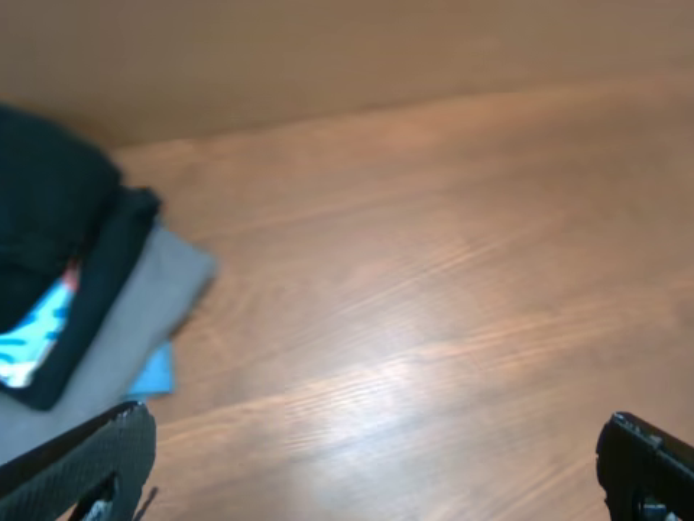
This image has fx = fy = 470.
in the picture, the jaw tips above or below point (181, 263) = below
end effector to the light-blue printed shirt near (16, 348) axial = 0.252 meters
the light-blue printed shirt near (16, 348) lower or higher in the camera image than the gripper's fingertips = higher
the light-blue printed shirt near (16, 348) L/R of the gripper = left
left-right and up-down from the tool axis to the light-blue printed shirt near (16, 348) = 0.310 meters left; 0.168 meters down
